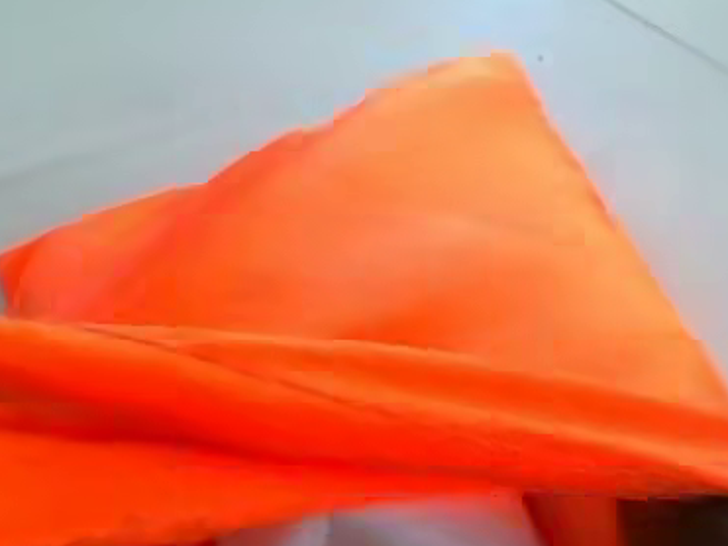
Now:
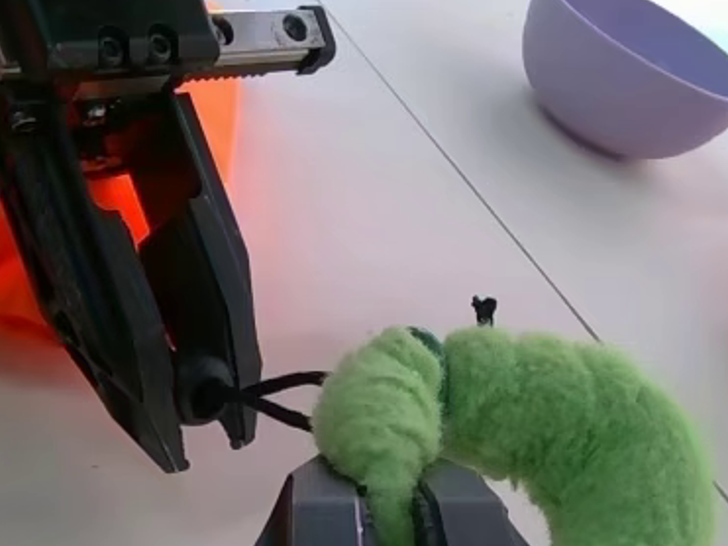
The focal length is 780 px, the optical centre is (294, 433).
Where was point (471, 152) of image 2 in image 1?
out of view
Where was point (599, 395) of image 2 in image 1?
moved
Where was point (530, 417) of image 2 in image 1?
moved
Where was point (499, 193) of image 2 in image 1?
out of view
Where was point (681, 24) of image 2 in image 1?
out of view
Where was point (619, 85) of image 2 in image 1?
out of view
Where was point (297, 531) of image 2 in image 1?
on the gripper
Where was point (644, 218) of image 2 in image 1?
out of view
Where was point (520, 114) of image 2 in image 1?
out of view
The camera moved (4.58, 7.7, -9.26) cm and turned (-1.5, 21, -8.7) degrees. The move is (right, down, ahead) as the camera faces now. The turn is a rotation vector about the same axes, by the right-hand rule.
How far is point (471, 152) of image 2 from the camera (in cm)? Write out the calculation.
Match in image 1: out of view, so can't triangulate
Depth ≈ 37.0 cm
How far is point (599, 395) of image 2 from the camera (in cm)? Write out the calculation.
Match in image 1: it moved, so can't triangulate
Depth ≈ 10.4 cm
